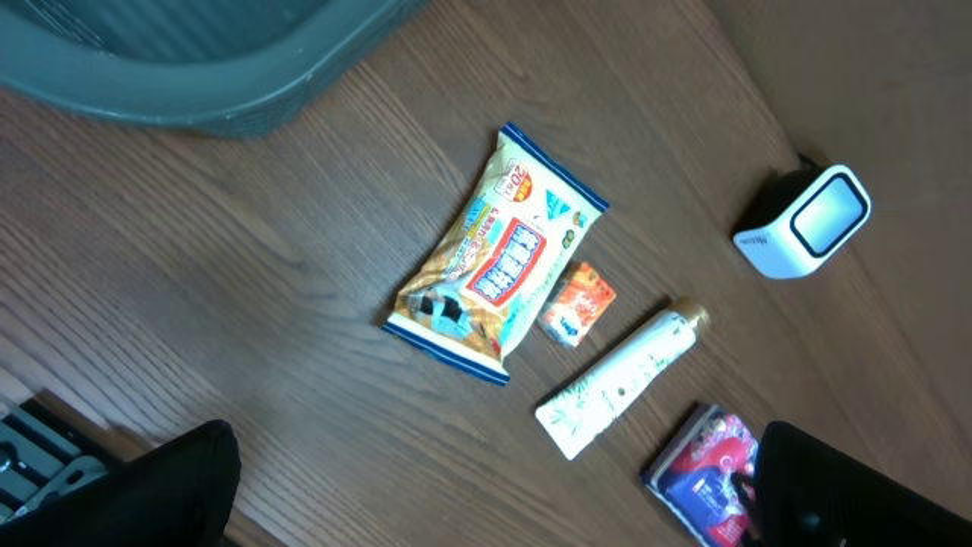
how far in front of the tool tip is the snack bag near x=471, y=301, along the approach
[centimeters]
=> 33.4 centimeters
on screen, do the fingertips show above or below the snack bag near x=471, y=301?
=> Below
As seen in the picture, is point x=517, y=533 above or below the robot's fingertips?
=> Below
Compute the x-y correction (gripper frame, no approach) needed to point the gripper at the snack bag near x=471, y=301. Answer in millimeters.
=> Left 16 millimeters, down 154 millimeters
